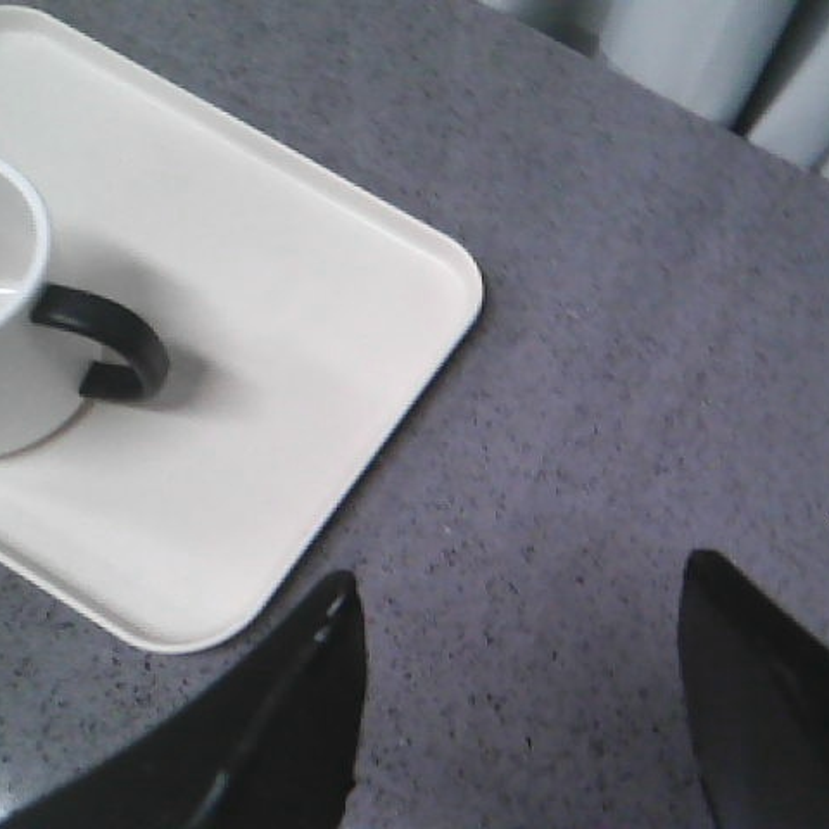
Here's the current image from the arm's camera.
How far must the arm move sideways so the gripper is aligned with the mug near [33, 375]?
Maybe 173 mm to the left.
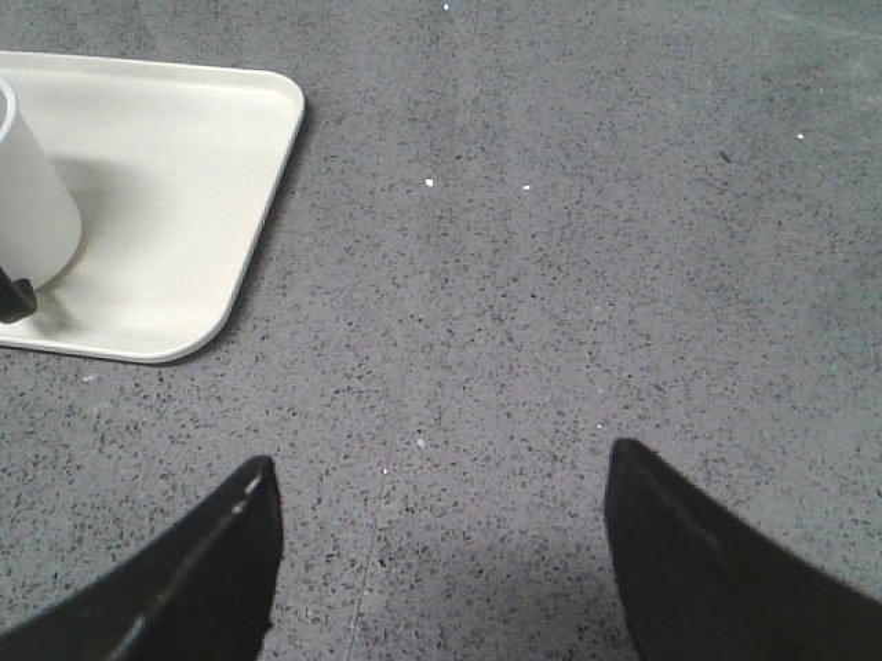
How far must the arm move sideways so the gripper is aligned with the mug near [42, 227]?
Maybe 207 mm to the left.
